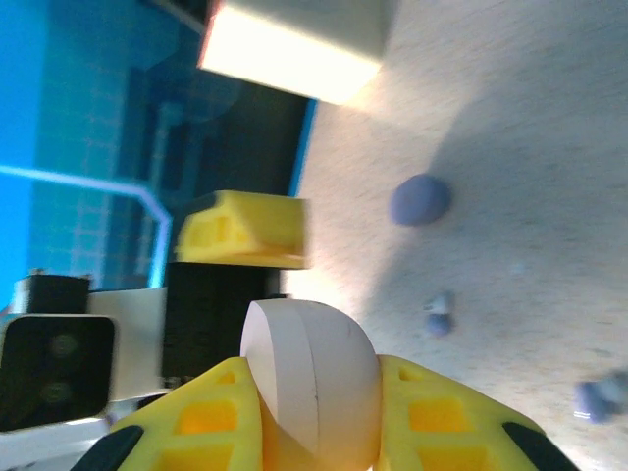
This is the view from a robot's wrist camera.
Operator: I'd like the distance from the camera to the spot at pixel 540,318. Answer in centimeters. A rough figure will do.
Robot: roughly 24 cm
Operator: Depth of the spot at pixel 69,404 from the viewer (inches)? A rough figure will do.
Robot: roughly 6 in
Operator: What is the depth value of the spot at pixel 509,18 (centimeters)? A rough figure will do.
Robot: roughly 30 cm
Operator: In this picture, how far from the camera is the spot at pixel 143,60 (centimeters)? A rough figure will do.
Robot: roughly 60 cm
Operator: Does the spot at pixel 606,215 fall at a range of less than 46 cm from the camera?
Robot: yes
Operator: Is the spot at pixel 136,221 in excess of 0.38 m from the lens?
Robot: yes
